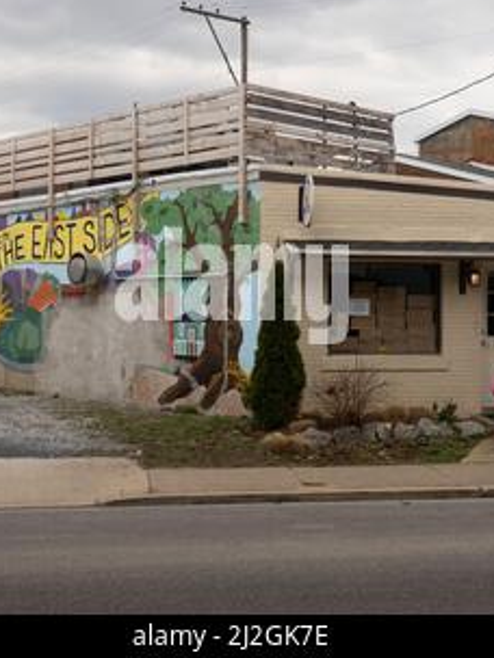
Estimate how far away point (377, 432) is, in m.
13.55
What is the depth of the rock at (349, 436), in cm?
1350.0
